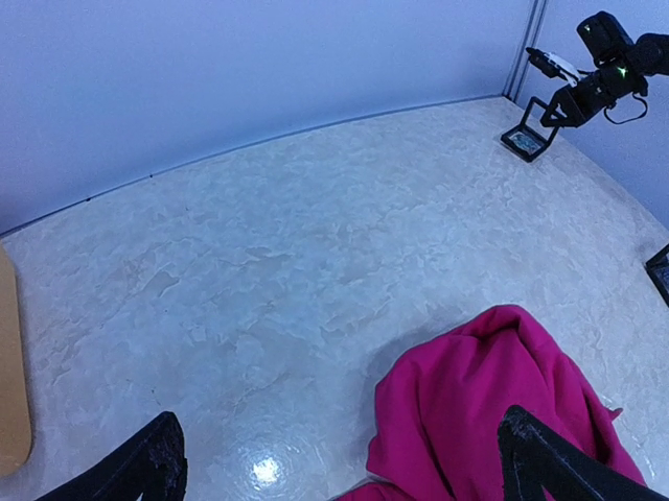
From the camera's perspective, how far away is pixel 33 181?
39.0cm

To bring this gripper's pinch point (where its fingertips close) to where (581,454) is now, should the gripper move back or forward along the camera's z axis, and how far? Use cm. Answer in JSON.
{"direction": "back", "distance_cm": 3.3}

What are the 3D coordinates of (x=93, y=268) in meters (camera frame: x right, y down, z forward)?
(-0.279, 0.020, 0.363)

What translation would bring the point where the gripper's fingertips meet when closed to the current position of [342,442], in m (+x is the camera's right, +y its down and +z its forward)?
(0.004, 0.104, 0.177)

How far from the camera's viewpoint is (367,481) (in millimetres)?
251

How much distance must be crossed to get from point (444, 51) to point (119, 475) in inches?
29.16

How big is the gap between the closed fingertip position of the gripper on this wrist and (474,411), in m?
0.161

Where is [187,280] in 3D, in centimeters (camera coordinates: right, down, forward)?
(-15.5, 3.0, 36.5)

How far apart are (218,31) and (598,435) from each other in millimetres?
583

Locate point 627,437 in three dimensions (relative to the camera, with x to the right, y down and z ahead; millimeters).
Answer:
(302, 193, 262)

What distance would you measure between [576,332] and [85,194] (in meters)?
0.673

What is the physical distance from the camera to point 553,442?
0.225 ft

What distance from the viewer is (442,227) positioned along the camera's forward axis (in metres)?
0.440

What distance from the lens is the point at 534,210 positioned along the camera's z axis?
480 mm

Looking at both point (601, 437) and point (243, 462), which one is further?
point (243, 462)

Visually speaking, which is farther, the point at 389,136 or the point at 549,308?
the point at 389,136

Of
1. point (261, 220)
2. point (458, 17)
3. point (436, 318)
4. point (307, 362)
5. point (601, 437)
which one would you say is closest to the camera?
point (601, 437)

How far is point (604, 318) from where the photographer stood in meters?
0.360

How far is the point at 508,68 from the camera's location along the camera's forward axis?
0.724m

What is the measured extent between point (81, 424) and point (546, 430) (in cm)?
35.1

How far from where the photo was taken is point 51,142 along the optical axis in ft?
1.229

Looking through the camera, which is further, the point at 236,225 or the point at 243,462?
the point at 236,225

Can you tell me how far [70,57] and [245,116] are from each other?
0.272 meters

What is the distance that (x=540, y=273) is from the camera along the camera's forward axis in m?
0.400

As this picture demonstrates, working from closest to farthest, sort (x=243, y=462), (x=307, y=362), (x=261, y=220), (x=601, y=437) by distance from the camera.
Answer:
(x=601, y=437) → (x=243, y=462) → (x=307, y=362) → (x=261, y=220)

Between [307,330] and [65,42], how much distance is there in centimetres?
43.5

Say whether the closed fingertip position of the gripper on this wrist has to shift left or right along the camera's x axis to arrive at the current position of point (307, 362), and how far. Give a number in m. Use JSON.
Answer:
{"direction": "left", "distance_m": 0.026}
